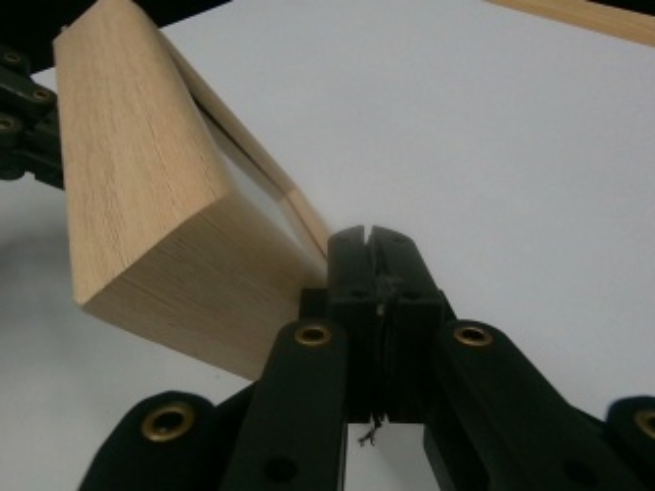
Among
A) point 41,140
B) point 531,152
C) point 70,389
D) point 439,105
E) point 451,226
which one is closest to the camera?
point 41,140

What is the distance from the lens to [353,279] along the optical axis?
0.085 m

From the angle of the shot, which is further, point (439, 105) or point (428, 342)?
point (439, 105)

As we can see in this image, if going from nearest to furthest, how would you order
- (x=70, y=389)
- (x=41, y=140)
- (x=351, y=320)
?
(x=351, y=320), (x=41, y=140), (x=70, y=389)

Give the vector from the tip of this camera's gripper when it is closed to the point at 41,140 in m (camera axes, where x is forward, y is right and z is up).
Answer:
(0.040, -0.107, 0.043)

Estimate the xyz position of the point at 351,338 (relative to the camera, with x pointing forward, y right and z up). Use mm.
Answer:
(79, 4, -16)

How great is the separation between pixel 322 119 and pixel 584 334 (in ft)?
0.654

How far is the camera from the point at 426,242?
216mm

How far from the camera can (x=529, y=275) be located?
0.646ft

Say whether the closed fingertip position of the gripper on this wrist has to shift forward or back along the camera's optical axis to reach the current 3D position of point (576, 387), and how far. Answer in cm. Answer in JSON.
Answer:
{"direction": "forward", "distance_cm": 5.0}

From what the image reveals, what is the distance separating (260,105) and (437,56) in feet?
0.457

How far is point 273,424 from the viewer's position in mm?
53

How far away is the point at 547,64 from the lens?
0.313 meters

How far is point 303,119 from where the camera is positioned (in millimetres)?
299

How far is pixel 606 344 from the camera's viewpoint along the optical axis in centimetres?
17.2

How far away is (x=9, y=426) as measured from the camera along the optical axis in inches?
6.89

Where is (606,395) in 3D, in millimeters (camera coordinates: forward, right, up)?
(159, 100, -54)

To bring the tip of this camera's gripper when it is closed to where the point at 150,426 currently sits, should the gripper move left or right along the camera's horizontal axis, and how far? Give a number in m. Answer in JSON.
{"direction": "left", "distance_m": 0.029}

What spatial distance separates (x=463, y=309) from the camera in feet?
0.620

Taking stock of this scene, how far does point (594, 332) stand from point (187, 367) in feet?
0.540

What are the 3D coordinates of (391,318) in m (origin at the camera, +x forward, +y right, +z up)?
(0.078, 0.011, -0.013)

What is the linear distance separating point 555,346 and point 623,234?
73 millimetres

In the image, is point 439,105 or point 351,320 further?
point 439,105

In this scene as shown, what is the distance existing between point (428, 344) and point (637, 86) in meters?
0.298

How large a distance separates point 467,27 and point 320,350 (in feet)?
1.228

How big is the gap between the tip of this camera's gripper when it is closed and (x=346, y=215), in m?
0.123
